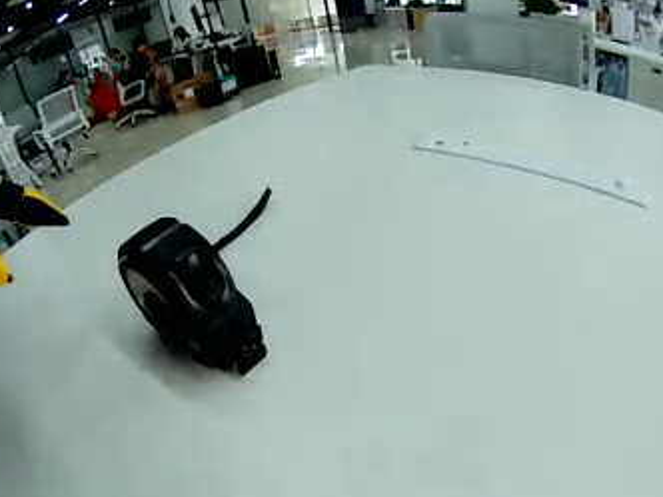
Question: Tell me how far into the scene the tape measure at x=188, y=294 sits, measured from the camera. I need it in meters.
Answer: 0.232 meters

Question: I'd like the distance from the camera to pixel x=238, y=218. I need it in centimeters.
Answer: 42.5 centimeters

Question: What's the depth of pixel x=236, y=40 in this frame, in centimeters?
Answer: 476.1 centimeters

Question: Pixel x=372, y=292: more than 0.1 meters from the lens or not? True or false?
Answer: true

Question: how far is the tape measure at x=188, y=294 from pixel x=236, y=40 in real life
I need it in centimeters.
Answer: 535.9 centimeters

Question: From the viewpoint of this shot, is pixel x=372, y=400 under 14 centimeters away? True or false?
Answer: false

